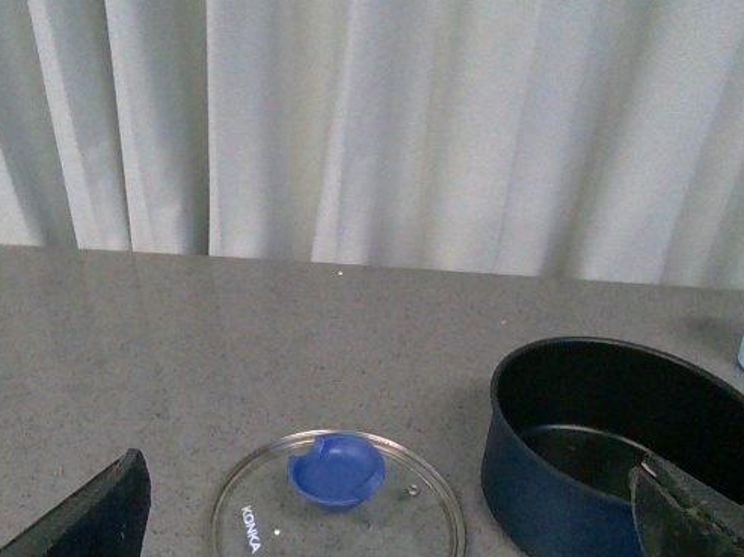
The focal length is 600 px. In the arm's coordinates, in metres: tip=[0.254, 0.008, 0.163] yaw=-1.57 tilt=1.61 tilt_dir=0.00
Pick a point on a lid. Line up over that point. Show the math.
Lid: at (334, 538)
Spot straight below the gripper: below the picture
Offset right in the picture ≈ 0.003 m
Offset up in the picture ≈ 0.207 m
Picture right, in the arm's axes = (cos(yaw), sin(yaw)) = (cos(-1.57), sin(-1.57)) = (0.001, -1.000)
Picture up, in the arm's axes = (-sin(yaw), cos(yaw)) = (1.000, 0.001)
Move = offset right · picture right + offset up · picture up = 0.003 · (0.001, -1.000) + 0.207 · (1.000, 0.001) = (0.207, -0.003) m
Target = tip + move = (0.254, 0.008) + (0.207, -0.003) = (0.461, 0.005) m
Length of the move = √(0.207² + (-0.003)²) = 0.207 m
Lined up before the move (within 0.02 m)? 0.207 ≥ 0.02, so no
